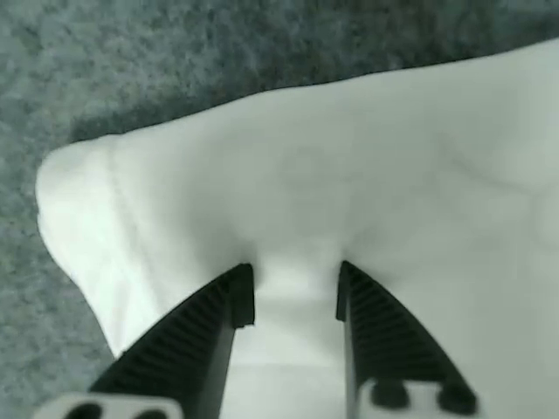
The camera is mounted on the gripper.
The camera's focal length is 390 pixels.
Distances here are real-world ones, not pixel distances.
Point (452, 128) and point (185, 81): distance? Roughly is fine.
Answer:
About 7cm
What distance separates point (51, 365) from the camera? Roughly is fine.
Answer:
About 13cm
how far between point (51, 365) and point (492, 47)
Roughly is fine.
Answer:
About 17cm
